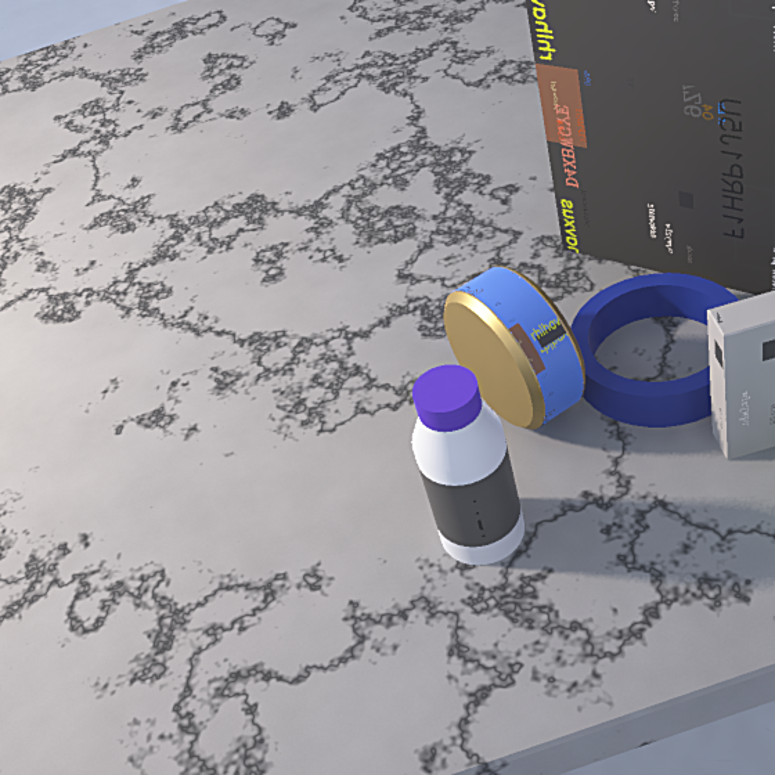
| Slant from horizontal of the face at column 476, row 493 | 90° |
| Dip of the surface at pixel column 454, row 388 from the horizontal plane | 0° |
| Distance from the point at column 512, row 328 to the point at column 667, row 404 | 0.095m |
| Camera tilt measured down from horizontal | 43° |
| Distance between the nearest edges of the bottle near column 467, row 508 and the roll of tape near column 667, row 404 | 0.075m |
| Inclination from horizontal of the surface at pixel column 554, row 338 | 52° |
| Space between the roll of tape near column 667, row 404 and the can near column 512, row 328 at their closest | 0.007m |
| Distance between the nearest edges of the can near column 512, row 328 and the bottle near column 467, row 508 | 0.034m |
